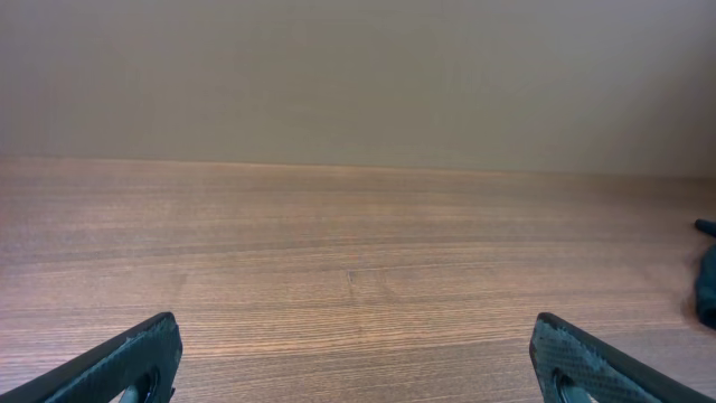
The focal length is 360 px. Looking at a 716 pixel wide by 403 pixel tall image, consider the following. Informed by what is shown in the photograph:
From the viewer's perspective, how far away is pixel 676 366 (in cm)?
32.4

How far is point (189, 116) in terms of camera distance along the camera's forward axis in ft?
1.794

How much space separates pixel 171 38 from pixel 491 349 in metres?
0.541

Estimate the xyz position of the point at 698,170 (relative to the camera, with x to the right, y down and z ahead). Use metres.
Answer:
(0.746, -0.070, 0.789)

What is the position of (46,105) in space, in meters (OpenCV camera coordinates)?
(-0.441, -0.136, 0.506)

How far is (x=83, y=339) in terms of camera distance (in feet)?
0.914

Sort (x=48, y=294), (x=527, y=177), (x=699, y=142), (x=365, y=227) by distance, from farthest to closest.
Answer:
1. (x=699, y=142)
2. (x=527, y=177)
3. (x=365, y=227)
4. (x=48, y=294)

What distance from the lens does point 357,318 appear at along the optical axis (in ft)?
1.087

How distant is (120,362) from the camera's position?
72 millimetres

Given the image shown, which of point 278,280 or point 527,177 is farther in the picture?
point 527,177

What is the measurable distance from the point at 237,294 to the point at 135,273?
0.340ft

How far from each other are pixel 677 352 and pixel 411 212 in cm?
31.5

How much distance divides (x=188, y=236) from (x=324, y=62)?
315 millimetres

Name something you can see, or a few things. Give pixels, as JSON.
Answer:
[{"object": "black-and-white garment", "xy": [706, 284]}]

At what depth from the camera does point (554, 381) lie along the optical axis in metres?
0.085

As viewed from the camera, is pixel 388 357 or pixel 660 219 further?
pixel 660 219

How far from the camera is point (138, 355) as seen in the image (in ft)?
0.254

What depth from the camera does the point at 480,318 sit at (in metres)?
0.349
